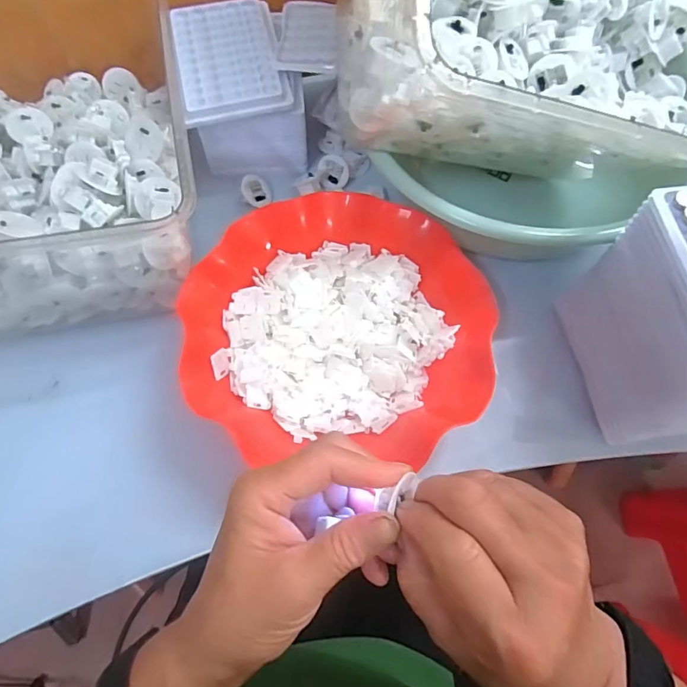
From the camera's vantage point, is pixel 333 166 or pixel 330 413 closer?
pixel 330 413

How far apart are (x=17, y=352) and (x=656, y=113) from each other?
53.8 centimetres

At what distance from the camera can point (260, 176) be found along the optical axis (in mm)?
455

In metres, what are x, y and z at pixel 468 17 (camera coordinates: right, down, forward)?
(0.089, -0.234, 0.335)

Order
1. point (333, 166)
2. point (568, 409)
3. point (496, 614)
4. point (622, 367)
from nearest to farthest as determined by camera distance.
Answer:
point (496, 614)
point (622, 367)
point (568, 409)
point (333, 166)

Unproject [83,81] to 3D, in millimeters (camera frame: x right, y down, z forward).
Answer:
(-251, -254, 448)

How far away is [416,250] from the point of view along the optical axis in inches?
15.25

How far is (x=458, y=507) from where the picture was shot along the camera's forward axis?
19.1cm

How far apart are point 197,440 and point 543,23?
0.410m

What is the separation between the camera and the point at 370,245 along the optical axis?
397mm

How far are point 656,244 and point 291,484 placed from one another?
0.265 meters

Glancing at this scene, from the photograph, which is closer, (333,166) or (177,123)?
(177,123)

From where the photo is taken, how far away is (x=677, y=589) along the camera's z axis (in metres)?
0.878

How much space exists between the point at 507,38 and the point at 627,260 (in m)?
0.184

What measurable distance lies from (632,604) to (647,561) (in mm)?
91

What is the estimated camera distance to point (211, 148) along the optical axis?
17.49 inches

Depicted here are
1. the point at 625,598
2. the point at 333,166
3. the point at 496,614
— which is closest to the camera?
the point at 496,614

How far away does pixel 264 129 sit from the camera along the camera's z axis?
427 millimetres

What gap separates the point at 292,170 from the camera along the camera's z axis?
0.476 meters

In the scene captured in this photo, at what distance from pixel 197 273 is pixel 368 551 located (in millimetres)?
238

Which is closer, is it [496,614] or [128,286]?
[496,614]

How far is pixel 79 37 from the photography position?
458 millimetres

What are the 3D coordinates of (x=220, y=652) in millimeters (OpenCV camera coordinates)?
(-53, 134, 204)
